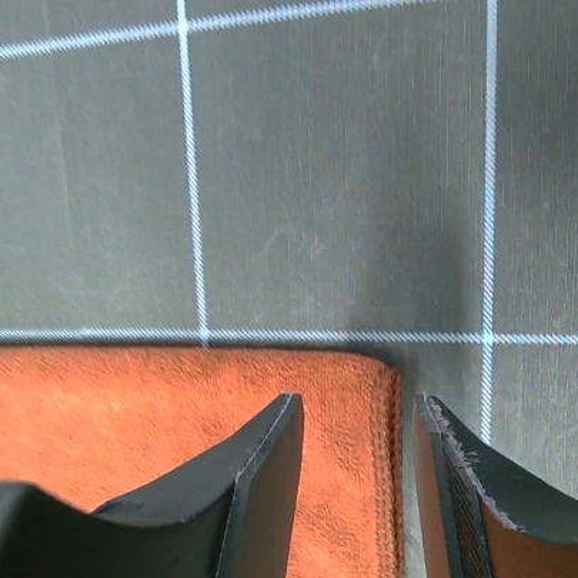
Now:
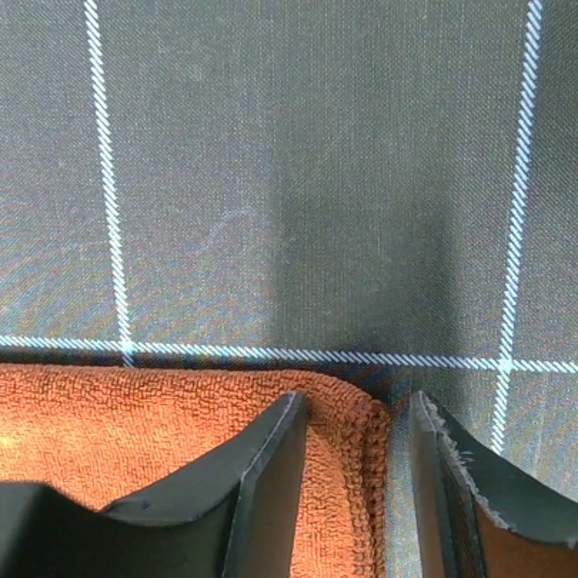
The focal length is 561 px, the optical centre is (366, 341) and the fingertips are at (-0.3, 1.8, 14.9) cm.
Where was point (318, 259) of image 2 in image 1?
[343, 261]
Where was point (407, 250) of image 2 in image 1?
[408, 251]
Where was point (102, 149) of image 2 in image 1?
[191, 190]
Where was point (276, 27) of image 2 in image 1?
[310, 98]
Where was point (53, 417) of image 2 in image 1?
[151, 385]
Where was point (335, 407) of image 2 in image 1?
[360, 379]
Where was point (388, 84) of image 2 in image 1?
[390, 133]
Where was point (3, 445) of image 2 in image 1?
[114, 410]
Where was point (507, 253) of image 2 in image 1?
[483, 250]
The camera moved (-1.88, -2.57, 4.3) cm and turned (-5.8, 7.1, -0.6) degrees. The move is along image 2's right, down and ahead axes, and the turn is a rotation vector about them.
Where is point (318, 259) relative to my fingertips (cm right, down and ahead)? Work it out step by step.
Same point in image 1: (343, 261)
Lens distortion: small
Corrected for the turn = (343, 261) rotated by (5.8, -7.1, 0.6) degrees = (273, 200)
Parallax in y = 200 - 259 = -59 px
Pixels from centre = 200 - 341 = -141 px
Depth = (focal length * move down - pixels from centre * move ahead) / parallax = (561 * (-2.57) - (-141) * 4.3) / (-59) = (-1441.77 - (-606.3)) / (-59) = -835.47 / (-59) = 14.2 cm
Right of the camera = (x - centre x) * depth / focal length = (318 - 366) * 14.2 / 561 = -1.2 cm
Down from the camera = (y - centre y) * depth / focal length = (259 - 341) * 14.2 / 561 = -2.1 cm
From the fingertips = (right, down, depth) - fingertips = (-1.2, -2.1, 14.2) - (-0.3, 1.8, 14.9) = (-0.9, -3.9, -0.7) cm
Between the fingers? no
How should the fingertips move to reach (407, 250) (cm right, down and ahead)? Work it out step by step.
Same point in image 1: (408, 251)
Lens distortion: small
Corrected for the turn = (408, 251) rotated by (5.8, -7.1, 0.6) degrees = (340, 192)
Parallax in x = 340 - 407 = -67 px
Pixels from centre = 340 - 366 = -26 px
Depth = (focal length * move right - pixels from centre * move ahead) / parallax = (561 * (-1.88) - (-26) * 4.3) / (-67) = (-1054.68 - (-111.8)) / (-67) = -942.88 / (-67) = 14.1 cm
Right of the camera = (x - centre x) * depth / focal length = (407 - 366) * 14.1 / 561 = 1.0 cm
Down from the camera = (y - centre y) * depth / focal length = (250 - 341) * 14.1 / 561 = -2.3 cm
From the fingertips = (right, down, depth) - fingertips = (1.0, -2.3, 14.1) - (-0.3, 1.8, 14.9) = (1.3, -4.1, -0.8) cm
Between the fingers? no
